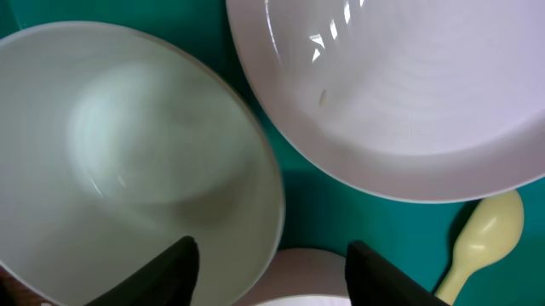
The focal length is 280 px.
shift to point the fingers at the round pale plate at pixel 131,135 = 7.0 centimetres to the left, then 2.0 centimetres up.
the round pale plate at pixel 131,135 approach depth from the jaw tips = 5.7 centimetres.
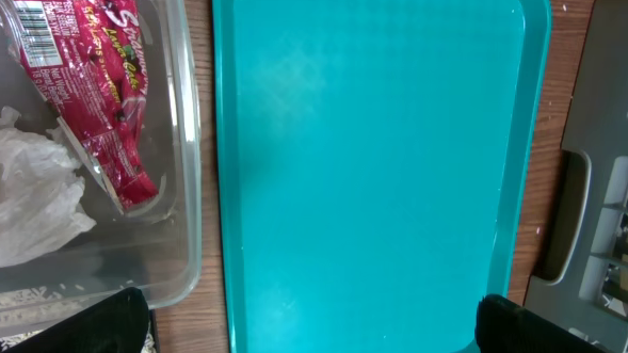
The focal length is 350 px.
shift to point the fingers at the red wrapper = 13.7 centimetres to the left, then 6.6 centimetres up.
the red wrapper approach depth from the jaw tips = 14.7 centimetres.
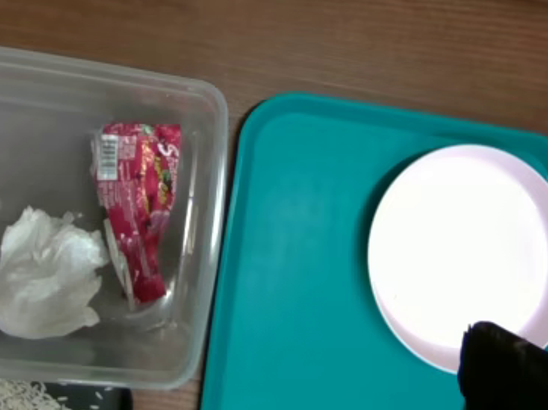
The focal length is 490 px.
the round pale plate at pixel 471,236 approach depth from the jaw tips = 28.5 centimetres.
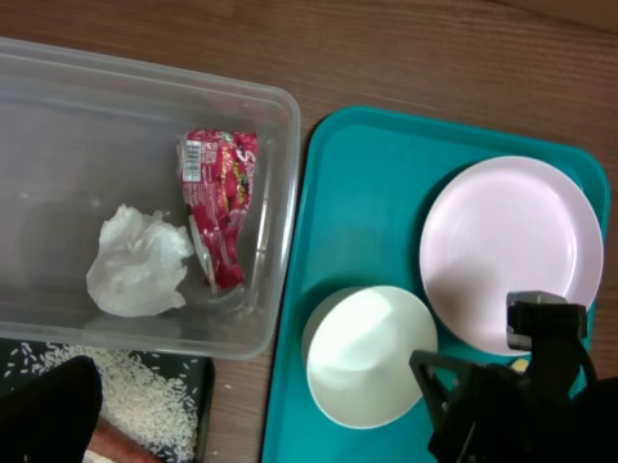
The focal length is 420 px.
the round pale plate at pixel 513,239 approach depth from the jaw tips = 29.7 centimetres.
